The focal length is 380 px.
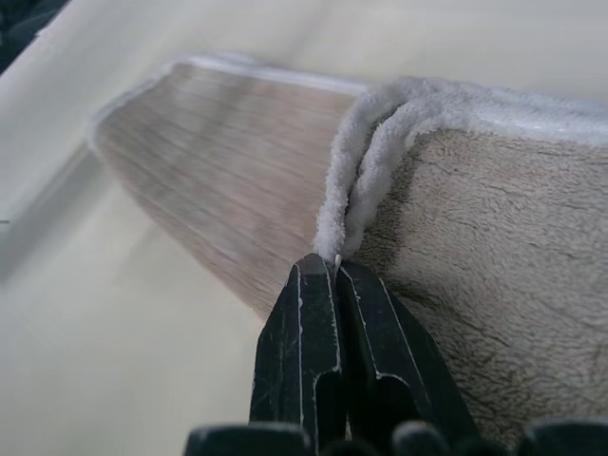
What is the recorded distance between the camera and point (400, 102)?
116mm

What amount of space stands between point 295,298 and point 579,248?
6.8cm

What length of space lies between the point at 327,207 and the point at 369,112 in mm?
33

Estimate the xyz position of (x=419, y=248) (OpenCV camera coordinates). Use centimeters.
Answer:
(3.3, 0.6, 10.5)

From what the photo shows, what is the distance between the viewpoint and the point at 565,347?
0.263 ft

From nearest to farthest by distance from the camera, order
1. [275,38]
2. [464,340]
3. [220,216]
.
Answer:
[464,340] → [220,216] → [275,38]

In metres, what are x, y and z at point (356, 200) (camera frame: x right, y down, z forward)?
(0.015, -0.007, 0.100)

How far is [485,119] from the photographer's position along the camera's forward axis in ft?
0.37

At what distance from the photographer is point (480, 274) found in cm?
9.4

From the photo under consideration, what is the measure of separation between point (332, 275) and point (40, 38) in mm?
636

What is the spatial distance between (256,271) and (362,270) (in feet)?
0.19

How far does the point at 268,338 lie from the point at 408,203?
0.06 m

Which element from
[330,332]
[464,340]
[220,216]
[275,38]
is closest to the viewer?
[330,332]

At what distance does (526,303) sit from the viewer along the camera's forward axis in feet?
0.28

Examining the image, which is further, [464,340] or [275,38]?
[275,38]

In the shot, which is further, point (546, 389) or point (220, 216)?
point (220, 216)

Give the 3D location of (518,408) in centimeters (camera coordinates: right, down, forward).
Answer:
(4.7, 3.8, 7.9)

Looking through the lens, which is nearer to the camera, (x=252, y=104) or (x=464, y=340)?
(x=464, y=340)

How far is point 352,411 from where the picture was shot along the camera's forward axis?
0.206 feet

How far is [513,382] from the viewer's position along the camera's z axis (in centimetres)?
8.1

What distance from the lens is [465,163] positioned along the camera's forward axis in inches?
4.36

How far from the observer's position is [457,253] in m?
0.10

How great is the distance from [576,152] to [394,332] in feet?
0.25
